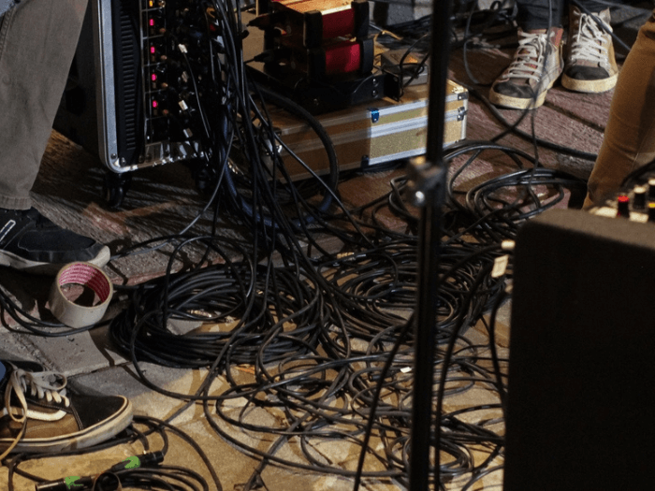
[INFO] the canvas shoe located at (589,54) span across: 9 centimeters.
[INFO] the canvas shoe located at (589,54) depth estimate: 264 centimeters.
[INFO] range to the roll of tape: 192 centimeters.
